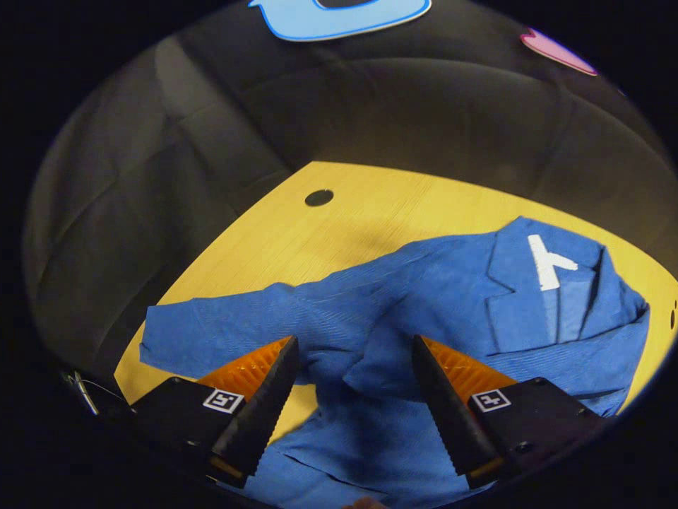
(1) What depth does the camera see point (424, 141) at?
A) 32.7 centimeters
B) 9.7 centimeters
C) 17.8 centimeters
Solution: A
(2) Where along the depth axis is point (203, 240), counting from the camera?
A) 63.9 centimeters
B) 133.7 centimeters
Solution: A
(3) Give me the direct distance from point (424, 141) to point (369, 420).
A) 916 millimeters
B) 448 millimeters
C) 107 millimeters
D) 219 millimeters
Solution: B
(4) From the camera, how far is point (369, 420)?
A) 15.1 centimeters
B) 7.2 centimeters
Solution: A
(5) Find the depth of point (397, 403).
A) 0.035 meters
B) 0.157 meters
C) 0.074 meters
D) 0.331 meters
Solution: B
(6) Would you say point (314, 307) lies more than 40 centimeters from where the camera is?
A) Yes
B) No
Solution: B
